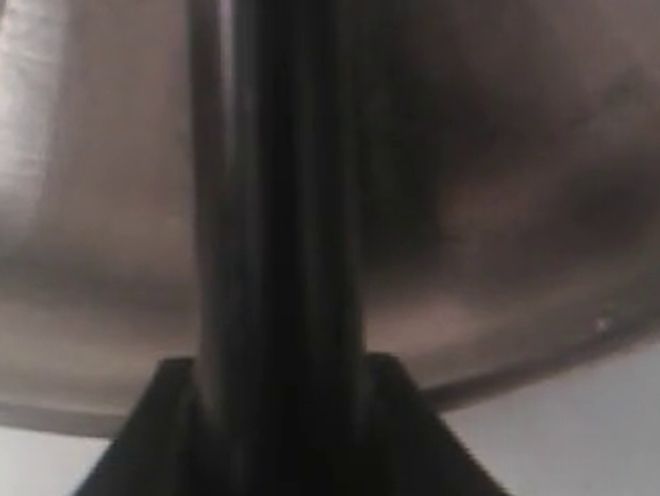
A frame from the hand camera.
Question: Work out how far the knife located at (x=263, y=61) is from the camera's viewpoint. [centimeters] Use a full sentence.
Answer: From the viewpoint of this photo, the knife located at (x=263, y=61) is 10.0 centimeters away.

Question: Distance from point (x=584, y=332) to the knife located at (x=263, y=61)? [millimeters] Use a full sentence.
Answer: The 3D distance between the knife located at (x=263, y=61) and point (x=584, y=332) comes to 67 millimeters.

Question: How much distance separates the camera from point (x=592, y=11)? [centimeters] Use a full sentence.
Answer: In this image, the depth of point (x=592, y=11) is roughly 13.2 centimeters.

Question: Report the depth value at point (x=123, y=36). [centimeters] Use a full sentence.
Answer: Relative to the camera, point (x=123, y=36) sits at a depth of 13.3 centimeters.

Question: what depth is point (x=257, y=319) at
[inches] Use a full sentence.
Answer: From the viewpoint of this photo, point (x=257, y=319) is 4.0 inches away.

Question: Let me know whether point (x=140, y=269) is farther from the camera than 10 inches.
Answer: No

